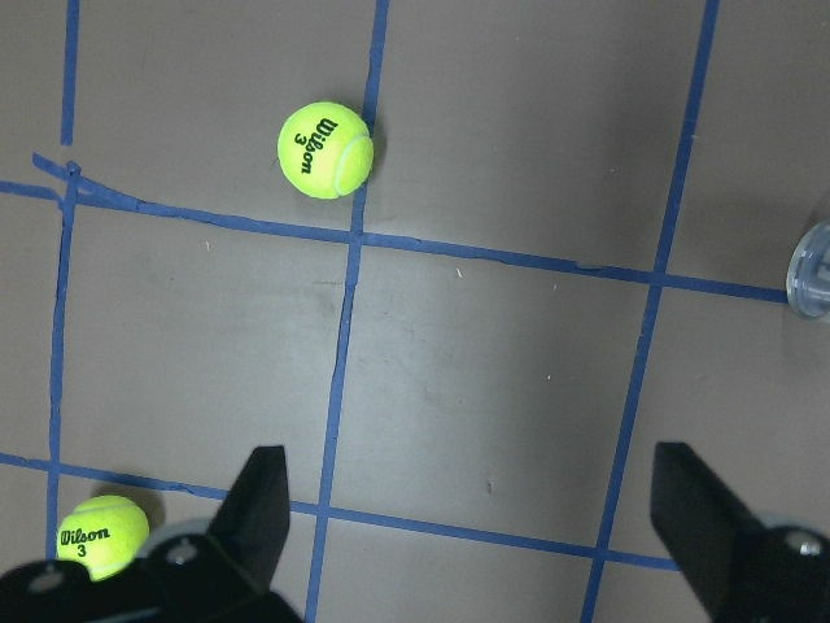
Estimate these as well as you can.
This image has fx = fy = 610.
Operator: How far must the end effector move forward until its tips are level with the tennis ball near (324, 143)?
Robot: about 26.9 cm
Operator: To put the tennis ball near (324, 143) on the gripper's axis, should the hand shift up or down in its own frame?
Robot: up
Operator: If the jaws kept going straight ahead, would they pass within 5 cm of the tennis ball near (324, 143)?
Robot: nope
